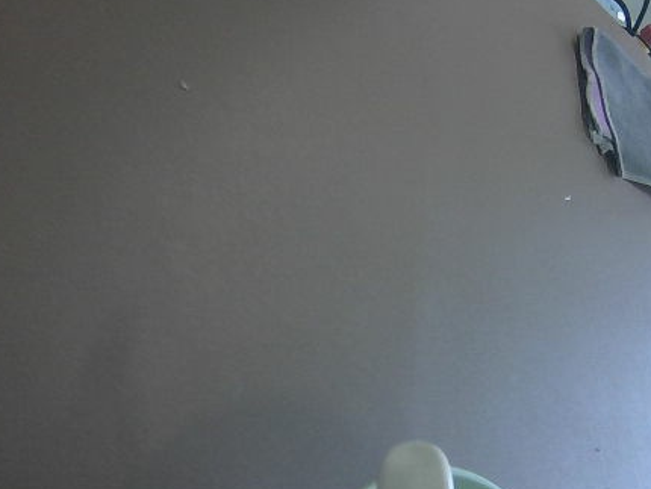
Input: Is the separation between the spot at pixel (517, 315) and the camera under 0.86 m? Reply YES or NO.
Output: YES
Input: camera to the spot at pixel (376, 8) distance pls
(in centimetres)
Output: 39.5 cm
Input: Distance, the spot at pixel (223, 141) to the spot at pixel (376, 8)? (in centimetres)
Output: 15.7 cm
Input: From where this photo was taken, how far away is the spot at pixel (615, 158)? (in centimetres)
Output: 52.8 cm
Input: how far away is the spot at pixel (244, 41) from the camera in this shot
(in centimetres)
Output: 31.7 cm
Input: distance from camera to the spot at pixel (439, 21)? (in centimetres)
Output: 43.5 cm
